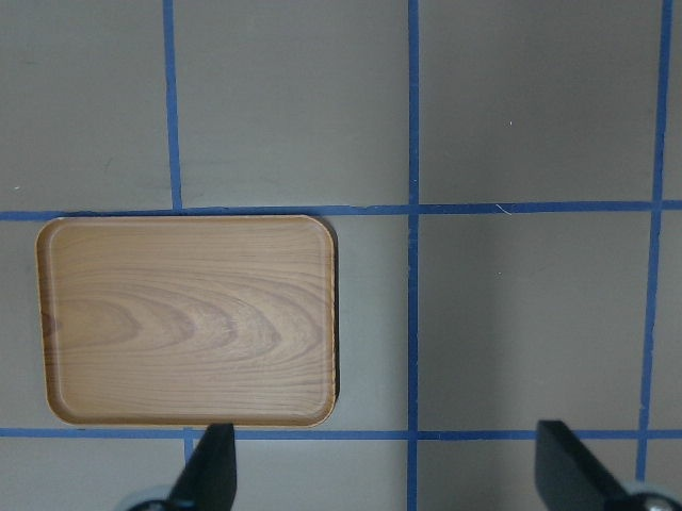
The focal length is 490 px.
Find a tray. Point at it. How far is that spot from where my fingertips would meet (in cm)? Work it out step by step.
Where the fingertips would meet: at (382, 434), depth ≈ 16.0 cm
Tray: at (183, 319), depth ≈ 52.4 cm
Ahead = object depth - fingertip depth = 52.4 - 16.0 = 36.4 cm
Right of the fingertips ≈ -18.2 cm
Down from the fingertips ≈ 0.9 cm
Total distance = √(ahead² + right² + down²) = √(36.4² + (-18.2)² + 0.9²) = 40.7 cm
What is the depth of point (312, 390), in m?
0.526
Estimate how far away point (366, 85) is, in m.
0.494
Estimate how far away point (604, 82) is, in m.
0.484
